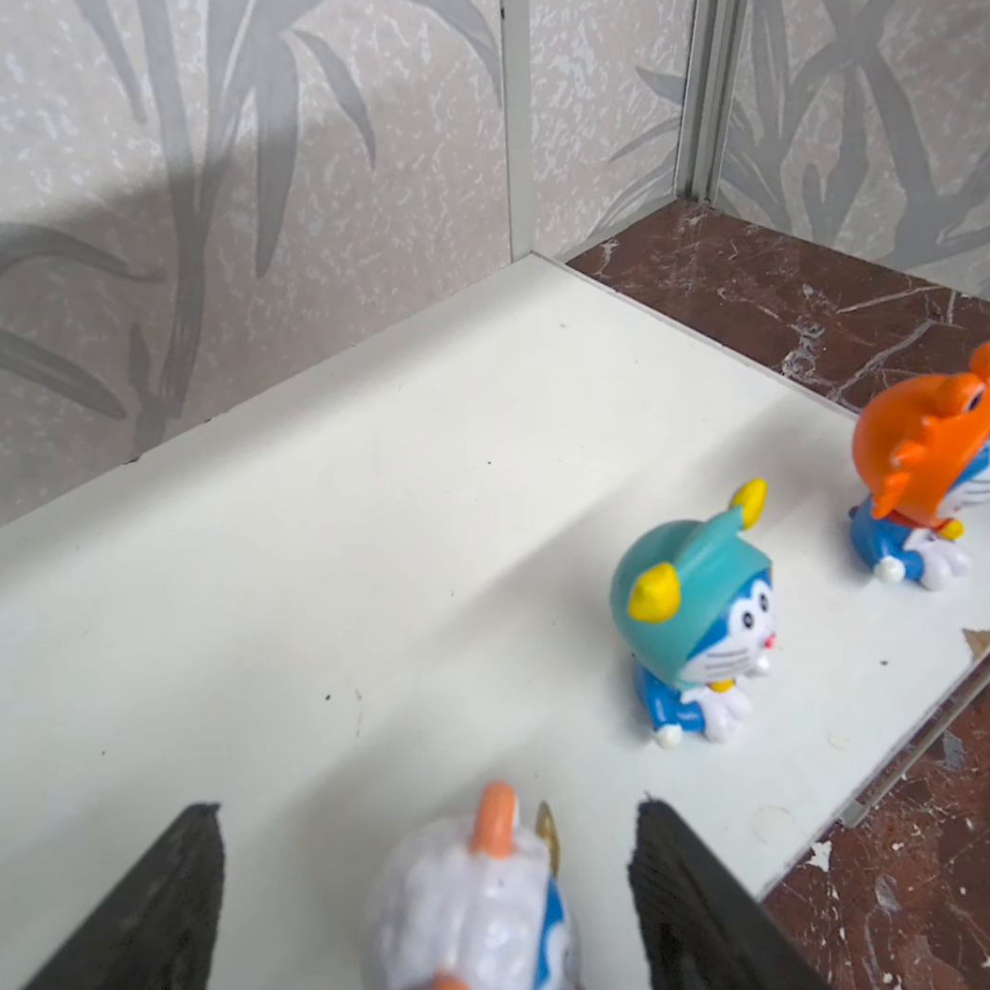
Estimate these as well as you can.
Suppose the picture is shown in a mirror. Does the orange figurine at <934, 464> then appear on the left?
Yes
Between the teal figurine at <695, 621> and the white figurine at <467, 923>, which has the larger pixel column number, counting from the image's left edge: the teal figurine at <695, 621> or the white figurine at <467, 923>?
The teal figurine
If both were identical tools, which would look smaller to this wrist camera, the white figurine at <467, 923> or the orange figurine at <934, 464>?
The orange figurine
If the image were flipped left-to-right, on which side of the orange figurine at <934, 464> would the teal figurine at <695, 621> be, right or left?
Right
